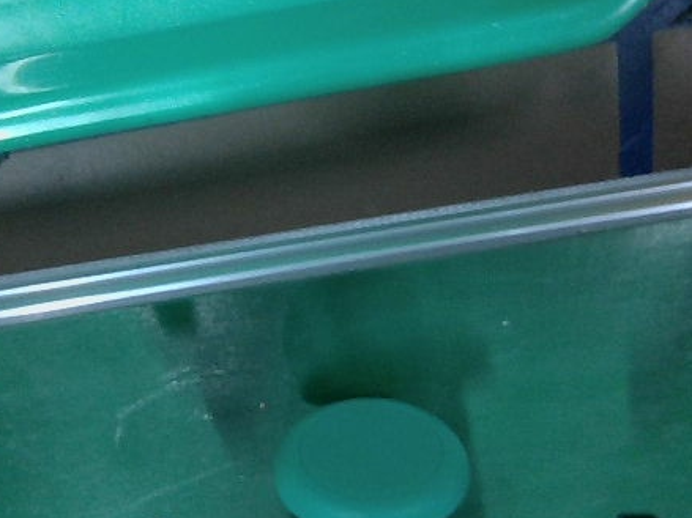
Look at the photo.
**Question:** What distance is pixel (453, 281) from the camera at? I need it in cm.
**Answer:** 15.3 centimeters.

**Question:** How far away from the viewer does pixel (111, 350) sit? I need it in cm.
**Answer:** 15.4 centimeters.

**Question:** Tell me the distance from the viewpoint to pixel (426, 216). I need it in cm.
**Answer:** 16.2 centimeters.

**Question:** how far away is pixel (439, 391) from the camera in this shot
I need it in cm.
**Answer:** 16.2 centimeters.

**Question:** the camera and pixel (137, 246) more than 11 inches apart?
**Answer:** No.

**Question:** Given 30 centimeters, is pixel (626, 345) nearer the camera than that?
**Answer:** Yes.

